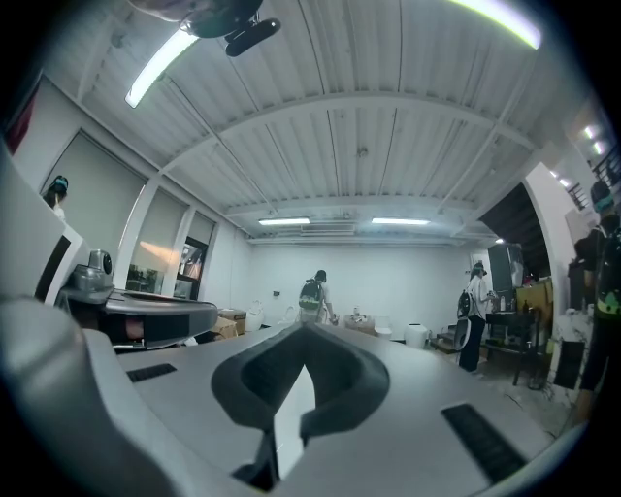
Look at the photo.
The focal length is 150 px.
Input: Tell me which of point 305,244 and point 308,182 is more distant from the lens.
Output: point 305,244
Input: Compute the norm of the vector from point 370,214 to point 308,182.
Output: around 1.54 meters
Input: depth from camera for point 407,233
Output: around 3.37 meters
